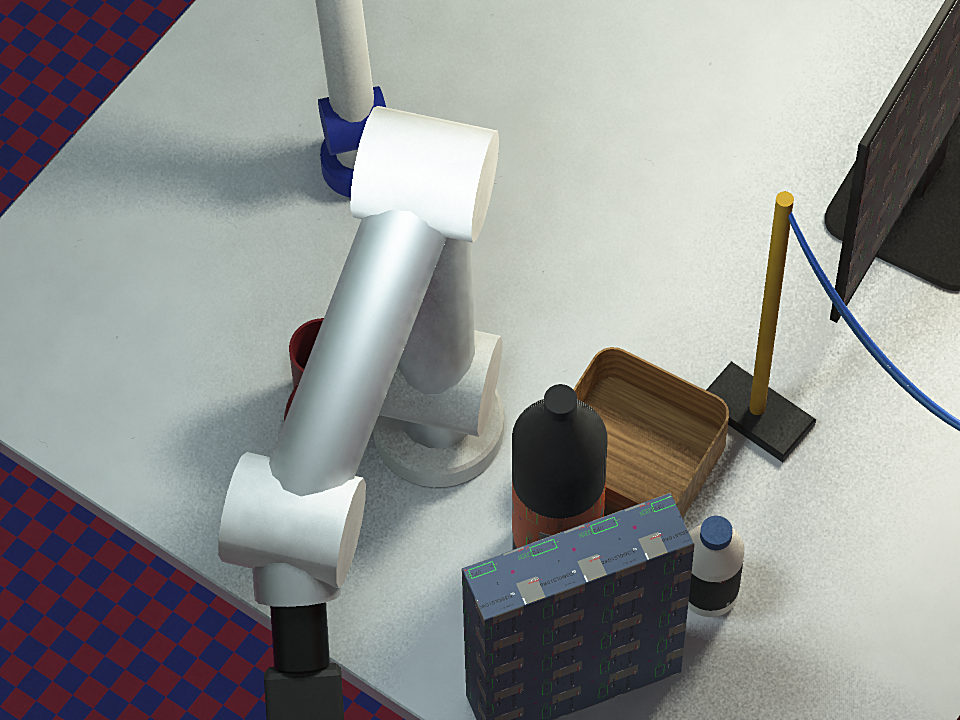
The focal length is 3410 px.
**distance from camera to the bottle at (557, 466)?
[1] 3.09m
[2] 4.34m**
[1] 3.09m

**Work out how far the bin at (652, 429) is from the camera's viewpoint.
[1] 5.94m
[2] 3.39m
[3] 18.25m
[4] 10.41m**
[2] 3.39m

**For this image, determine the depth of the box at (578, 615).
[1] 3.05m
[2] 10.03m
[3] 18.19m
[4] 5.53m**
[1] 3.05m

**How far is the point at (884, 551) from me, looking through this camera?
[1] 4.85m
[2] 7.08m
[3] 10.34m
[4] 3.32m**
[4] 3.32m

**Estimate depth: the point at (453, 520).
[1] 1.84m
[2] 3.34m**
[2] 3.34m

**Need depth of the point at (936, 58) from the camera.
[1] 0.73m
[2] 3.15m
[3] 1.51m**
[2] 3.15m

